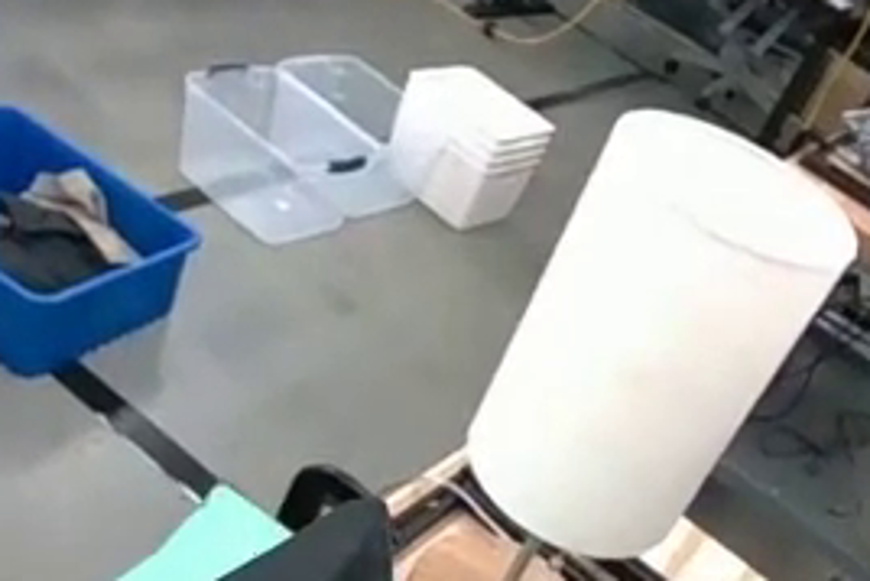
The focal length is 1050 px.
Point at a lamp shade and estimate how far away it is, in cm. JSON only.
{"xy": [660, 332], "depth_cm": 59.5}
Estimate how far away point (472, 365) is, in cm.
250.1
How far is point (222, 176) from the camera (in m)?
2.611
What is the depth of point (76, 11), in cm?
300.5
